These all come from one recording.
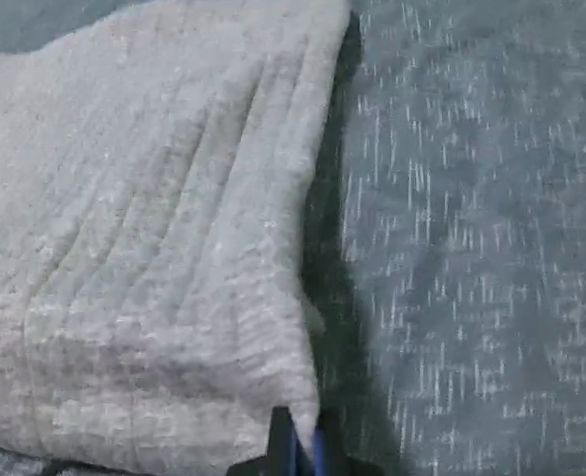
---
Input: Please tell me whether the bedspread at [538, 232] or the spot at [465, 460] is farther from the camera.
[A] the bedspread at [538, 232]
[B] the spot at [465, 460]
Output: [A]
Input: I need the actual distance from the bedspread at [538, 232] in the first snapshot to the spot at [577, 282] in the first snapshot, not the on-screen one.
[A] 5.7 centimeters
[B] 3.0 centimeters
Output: [B]
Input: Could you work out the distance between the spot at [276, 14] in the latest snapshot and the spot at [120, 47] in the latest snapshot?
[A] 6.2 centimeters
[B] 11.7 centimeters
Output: [B]
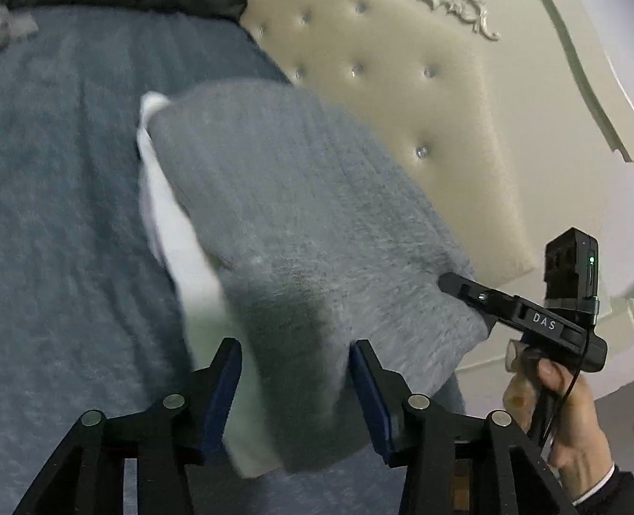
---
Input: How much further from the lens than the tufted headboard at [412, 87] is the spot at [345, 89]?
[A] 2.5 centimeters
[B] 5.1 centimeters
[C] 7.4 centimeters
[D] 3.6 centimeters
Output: [C]
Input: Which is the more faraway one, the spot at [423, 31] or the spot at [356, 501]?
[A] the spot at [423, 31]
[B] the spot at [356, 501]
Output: [A]
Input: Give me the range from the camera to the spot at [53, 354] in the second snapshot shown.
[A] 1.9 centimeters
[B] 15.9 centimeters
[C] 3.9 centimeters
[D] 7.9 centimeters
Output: [B]
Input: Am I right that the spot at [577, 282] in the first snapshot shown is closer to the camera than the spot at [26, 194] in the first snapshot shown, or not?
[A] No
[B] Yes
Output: [B]
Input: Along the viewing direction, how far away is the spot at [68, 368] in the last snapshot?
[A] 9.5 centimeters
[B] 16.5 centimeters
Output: [B]
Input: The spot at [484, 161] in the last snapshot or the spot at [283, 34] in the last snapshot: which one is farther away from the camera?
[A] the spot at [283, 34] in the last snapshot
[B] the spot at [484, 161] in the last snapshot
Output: [A]
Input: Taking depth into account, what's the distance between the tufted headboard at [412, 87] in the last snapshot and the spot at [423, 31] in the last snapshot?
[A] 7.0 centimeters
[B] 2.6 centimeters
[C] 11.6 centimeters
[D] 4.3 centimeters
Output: [C]
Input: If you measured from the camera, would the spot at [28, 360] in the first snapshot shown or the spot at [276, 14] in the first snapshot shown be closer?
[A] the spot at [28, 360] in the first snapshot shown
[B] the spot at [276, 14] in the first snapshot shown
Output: [A]
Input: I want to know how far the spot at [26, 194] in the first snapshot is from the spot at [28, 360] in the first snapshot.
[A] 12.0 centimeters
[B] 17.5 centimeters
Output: [A]
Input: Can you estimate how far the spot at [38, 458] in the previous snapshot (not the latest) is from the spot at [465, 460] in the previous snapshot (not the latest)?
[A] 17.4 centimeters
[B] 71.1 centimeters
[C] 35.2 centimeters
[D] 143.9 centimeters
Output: [A]
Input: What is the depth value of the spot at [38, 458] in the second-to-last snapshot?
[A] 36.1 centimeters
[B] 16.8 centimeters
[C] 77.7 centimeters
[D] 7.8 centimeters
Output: [B]
